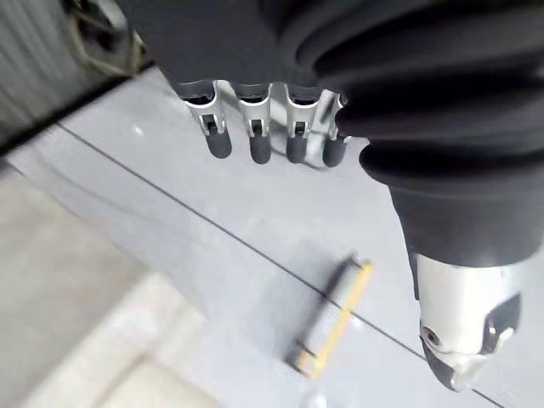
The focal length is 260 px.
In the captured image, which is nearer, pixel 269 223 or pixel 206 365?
pixel 206 365

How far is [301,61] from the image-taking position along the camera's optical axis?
68mm

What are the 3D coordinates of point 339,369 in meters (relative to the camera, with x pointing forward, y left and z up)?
(0.552, -0.129, -0.344)

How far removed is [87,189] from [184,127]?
33.5cm

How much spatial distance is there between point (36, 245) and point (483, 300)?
0.24m

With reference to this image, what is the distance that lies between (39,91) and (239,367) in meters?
0.87

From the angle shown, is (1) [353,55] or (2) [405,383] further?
(2) [405,383]

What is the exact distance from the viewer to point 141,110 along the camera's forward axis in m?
0.84

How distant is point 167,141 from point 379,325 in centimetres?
78.9

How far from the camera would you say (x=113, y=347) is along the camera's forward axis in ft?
0.52

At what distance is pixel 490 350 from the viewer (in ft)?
0.41

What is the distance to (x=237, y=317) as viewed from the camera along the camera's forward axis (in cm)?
58.0

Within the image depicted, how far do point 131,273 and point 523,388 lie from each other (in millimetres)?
839

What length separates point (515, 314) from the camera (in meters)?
0.12

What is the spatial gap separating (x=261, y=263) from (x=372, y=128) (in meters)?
0.60

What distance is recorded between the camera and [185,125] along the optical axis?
2.742 ft

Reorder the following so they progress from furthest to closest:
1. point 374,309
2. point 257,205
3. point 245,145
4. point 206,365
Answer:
point 245,145, point 257,205, point 374,309, point 206,365

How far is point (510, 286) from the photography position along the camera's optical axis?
0.10m

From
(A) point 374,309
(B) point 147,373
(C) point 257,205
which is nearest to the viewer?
(B) point 147,373

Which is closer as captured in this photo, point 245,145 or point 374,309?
point 374,309

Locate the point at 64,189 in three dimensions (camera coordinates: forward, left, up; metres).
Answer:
(0.668, 0.573, 0.057)

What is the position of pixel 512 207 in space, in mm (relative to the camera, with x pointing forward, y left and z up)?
(62, -57, 1)

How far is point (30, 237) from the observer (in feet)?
0.50
